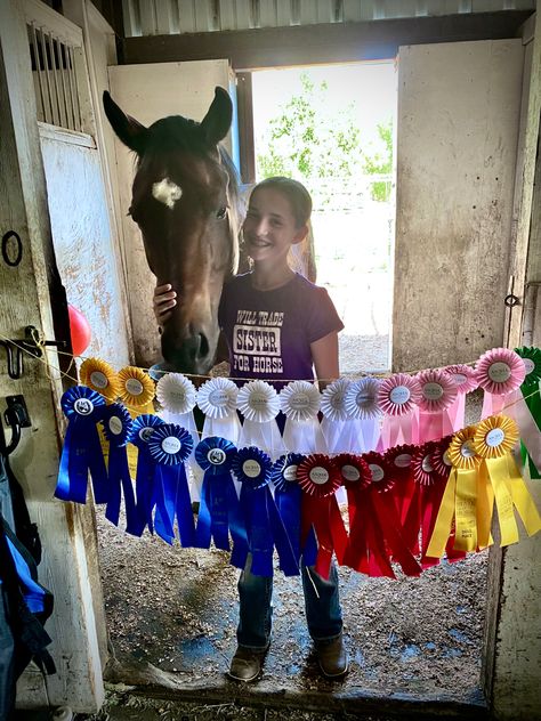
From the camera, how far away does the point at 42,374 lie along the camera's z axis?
4.96 ft

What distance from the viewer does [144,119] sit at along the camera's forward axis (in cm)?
321

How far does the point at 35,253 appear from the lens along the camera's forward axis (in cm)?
144

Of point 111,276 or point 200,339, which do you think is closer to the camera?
point 200,339

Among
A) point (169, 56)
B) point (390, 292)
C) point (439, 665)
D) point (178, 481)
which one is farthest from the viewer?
point (390, 292)

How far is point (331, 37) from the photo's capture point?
9.86 ft

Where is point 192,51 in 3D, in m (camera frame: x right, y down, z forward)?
(-0.43, -1.72, 3.06)

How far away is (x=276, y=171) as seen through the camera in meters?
2.13

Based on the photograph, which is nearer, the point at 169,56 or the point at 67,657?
the point at 67,657

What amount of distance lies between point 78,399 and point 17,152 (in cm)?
65

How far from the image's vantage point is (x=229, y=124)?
195cm

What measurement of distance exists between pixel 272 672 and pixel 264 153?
1.88 m

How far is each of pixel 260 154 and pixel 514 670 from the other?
193 cm

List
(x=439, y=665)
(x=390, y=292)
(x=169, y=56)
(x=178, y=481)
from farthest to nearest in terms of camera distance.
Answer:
(x=390, y=292) → (x=169, y=56) → (x=439, y=665) → (x=178, y=481)

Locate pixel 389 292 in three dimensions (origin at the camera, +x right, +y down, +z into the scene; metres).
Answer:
(0.96, -0.54, 4.41)

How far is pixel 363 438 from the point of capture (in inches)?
59.3

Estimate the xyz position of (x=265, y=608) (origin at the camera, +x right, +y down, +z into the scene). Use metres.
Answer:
(-0.02, 0.83, 1.85)

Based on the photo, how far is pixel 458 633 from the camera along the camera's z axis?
2.04 meters

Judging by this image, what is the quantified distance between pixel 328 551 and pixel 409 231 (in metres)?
3.40

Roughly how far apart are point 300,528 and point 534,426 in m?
0.67

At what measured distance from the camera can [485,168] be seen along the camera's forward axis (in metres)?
4.23

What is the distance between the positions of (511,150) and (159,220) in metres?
3.32

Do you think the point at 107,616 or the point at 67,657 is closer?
the point at 67,657
